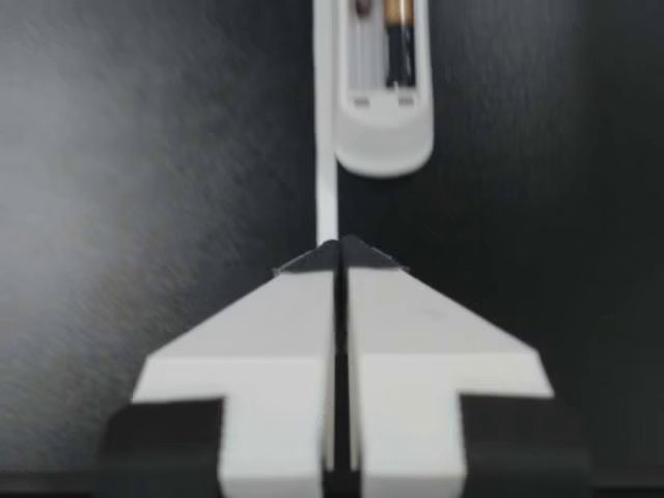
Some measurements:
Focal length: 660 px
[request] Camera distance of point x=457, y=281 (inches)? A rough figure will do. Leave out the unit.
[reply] 12
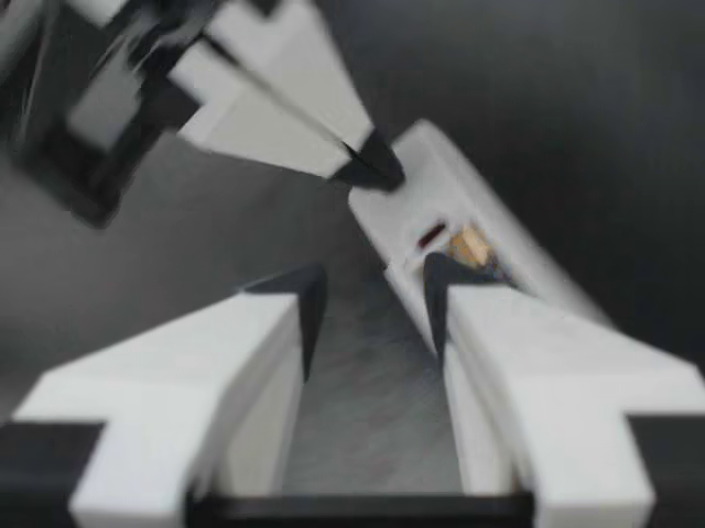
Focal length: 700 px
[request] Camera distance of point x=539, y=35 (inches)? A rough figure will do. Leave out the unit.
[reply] 11
